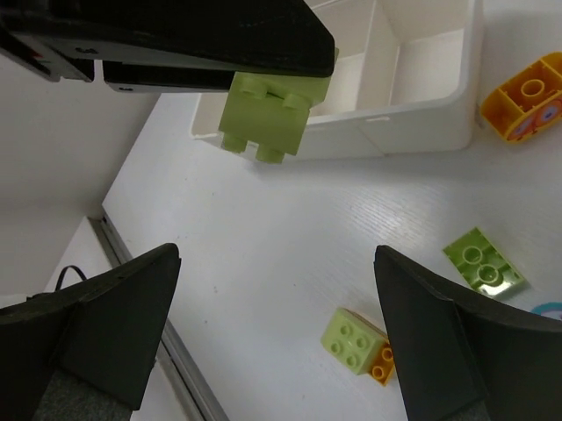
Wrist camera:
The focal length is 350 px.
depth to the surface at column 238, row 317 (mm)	392
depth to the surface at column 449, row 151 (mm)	300
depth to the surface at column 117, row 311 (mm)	97
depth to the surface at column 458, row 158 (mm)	293
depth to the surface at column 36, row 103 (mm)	561
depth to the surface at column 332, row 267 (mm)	337
